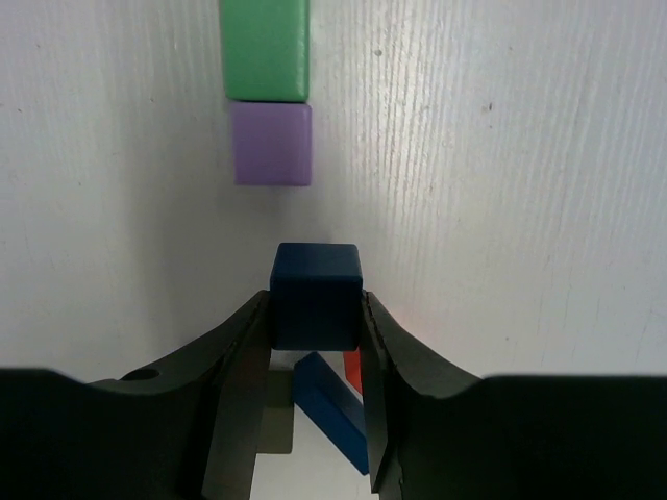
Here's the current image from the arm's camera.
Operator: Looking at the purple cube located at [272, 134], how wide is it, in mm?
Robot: 28 millimeters
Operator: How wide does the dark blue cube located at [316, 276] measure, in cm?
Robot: 2.9 centimeters
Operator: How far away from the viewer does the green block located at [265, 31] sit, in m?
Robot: 0.138 meters
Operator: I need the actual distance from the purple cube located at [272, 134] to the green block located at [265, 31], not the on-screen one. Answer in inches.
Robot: 1.3 inches
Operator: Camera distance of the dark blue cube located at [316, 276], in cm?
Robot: 12.8 centimeters
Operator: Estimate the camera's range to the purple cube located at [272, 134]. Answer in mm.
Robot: 148 millimeters
